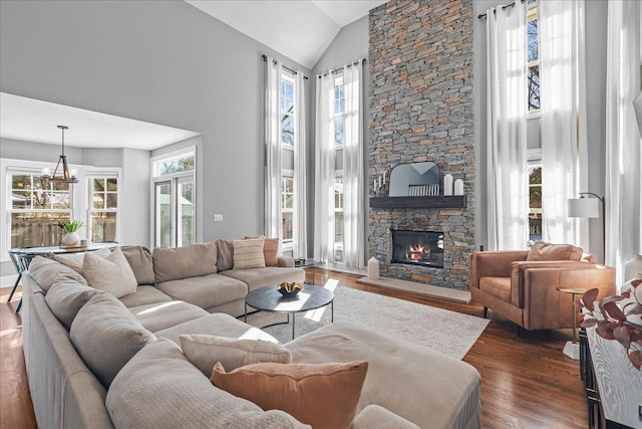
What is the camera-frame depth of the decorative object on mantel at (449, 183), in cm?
465.2
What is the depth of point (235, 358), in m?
1.019
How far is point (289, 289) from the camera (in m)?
2.859
